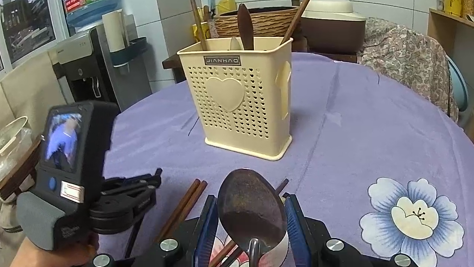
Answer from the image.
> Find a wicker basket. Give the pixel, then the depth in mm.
(x=258, y=20), 748 mm
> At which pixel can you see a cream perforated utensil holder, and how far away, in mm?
(x=243, y=103), 285 mm
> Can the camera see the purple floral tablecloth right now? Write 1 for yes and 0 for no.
1
